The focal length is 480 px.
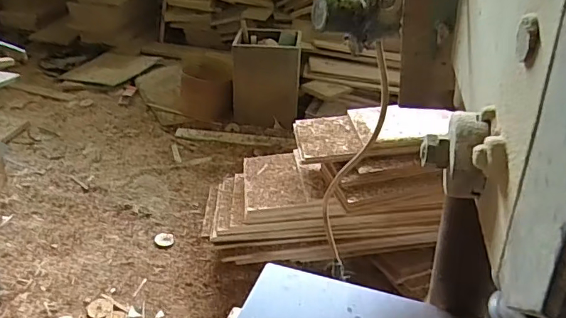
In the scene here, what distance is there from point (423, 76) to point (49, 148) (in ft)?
5.17

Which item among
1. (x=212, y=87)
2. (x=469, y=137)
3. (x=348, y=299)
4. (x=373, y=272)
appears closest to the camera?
(x=469, y=137)

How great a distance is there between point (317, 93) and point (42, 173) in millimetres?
994

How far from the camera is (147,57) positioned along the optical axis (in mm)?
2478

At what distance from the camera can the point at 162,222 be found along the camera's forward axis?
1397 millimetres

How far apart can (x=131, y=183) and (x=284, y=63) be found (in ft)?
2.23

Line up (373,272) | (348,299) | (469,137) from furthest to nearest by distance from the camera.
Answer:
1. (373,272)
2. (348,299)
3. (469,137)

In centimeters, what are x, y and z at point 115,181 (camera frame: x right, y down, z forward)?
(-54.4, 7.2, 154.9)

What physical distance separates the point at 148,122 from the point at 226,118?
0.31 metres

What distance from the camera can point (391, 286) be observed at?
3.885 feet

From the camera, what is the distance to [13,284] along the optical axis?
3.798 ft

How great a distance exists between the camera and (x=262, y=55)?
1713mm

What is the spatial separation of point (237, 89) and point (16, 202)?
823mm

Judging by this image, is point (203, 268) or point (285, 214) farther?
point (203, 268)

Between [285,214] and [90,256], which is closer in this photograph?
[285,214]

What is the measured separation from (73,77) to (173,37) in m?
0.74

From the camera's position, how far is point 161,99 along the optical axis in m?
2.04

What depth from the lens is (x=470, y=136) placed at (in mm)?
276

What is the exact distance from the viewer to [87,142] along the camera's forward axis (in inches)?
70.28

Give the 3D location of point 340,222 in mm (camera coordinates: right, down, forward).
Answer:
(141, 155, 1173)

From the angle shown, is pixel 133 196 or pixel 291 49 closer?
pixel 133 196

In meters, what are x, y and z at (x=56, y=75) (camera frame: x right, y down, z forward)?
(-1.112, -0.412, 2.343)

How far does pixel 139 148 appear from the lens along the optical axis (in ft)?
5.72
